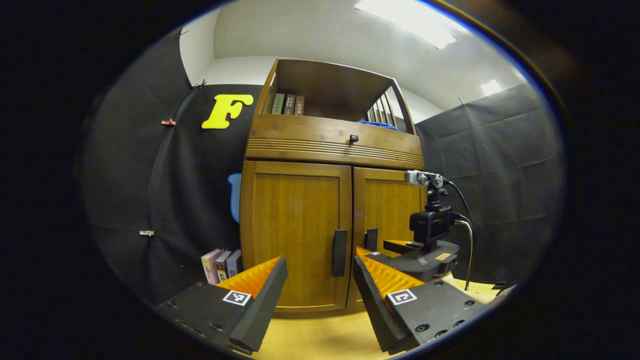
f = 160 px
1. Out of the shoe cabinet at (330, 220) and pixel (319, 72), which one is the farther away?
Pixel (319, 72).
2. How big is the depth gap between pixel (324, 100) and the dark knob at (354, 138), in millimeters?
Around 414 mm, I think.
3. how far between pixel (273, 152) and the dark knob at (354, 138)
[millimeters]
Approximately 220 mm.
4. At what distance from the camera does pixel (273, 152) appear, in millimeters?
It's roughly 386 mm from the lens.
5. Which one is less deep in the scene, pixel (215, 155) or pixel (314, 156)?
Pixel (314, 156) is in front.
6. Could you check which is nearer to the camera, pixel (355, 103) or pixel (308, 75)?
The nearer one is pixel (308, 75).
7. So how far is pixel (324, 100) from the shoe cabinet at (330, 220), in millimeters?
My estimate is 787 mm.
